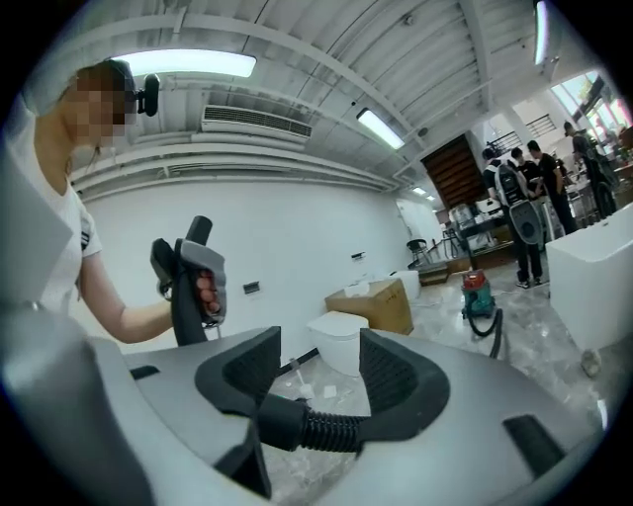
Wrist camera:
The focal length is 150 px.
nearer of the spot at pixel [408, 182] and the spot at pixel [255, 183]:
the spot at pixel [255, 183]
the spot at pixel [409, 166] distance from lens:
9.9 feet
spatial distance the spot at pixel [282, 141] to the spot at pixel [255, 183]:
2.3 feet
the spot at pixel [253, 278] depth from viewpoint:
5.3 feet
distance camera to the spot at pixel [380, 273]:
9.4 feet
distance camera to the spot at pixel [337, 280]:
7.3 feet
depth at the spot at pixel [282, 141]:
5.2 feet
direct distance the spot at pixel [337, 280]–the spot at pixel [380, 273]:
3.7 feet
